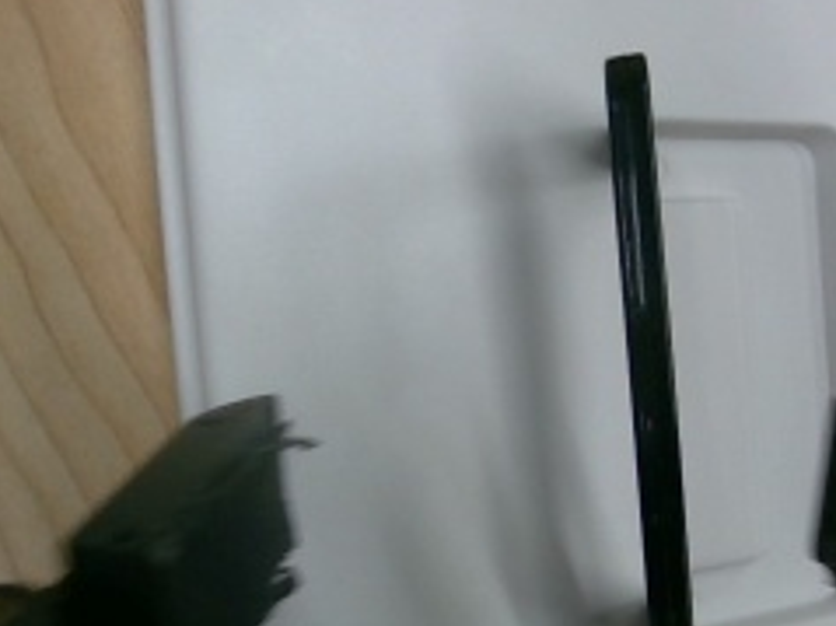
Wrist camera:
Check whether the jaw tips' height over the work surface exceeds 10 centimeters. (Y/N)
N.

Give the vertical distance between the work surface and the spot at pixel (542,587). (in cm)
0.0

